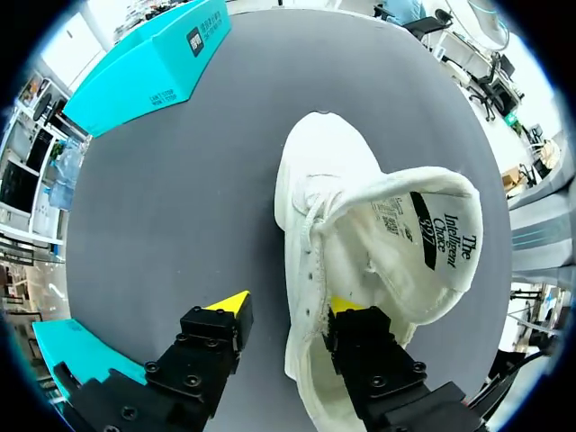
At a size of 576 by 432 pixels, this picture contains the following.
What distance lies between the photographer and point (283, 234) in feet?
0.630

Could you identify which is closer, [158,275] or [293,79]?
[158,275]

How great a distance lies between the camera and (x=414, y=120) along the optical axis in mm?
224

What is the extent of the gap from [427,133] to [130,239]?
468 millimetres

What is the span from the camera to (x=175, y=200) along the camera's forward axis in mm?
202

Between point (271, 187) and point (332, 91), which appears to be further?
point (332, 91)

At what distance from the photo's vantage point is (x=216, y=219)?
7.73 inches

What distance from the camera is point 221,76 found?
24.7 centimetres

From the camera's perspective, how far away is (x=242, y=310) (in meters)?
0.090

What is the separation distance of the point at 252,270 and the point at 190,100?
0.281 m

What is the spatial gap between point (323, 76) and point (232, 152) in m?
0.202

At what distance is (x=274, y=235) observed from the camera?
192 millimetres

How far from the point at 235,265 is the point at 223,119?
0.192m

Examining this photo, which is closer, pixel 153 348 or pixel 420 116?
pixel 153 348

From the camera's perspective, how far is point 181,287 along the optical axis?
18.1 cm

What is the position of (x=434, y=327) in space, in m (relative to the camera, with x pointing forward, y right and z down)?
(0.163, 0.194, 0.140)

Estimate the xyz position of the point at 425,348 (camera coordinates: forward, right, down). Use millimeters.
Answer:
(157, 184, 170)
